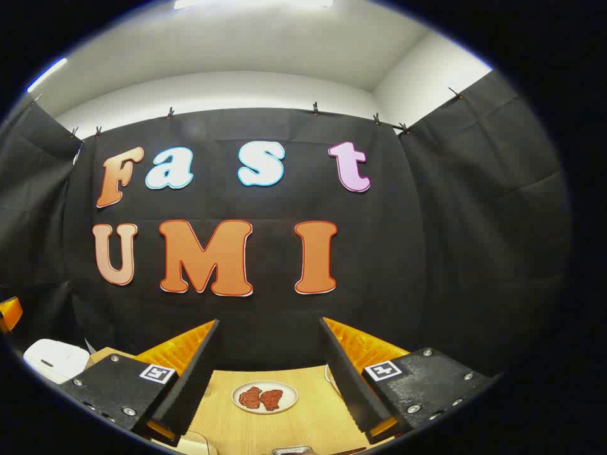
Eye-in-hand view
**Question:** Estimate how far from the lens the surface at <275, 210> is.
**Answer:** It's roughly 30.6 inches from the lens.

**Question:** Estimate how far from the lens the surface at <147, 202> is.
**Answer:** It's roughly 26.2 inches from the lens.

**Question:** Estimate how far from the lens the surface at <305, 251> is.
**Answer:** It's roughly 30.3 inches from the lens.

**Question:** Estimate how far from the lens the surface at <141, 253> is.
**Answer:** It's roughly 24.7 inches from the lens.

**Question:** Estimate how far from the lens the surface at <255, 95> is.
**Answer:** It's roughly 46.1 inches from the lens.

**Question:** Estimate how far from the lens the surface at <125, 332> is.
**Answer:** It's roughly 21.6 inches from the lens.

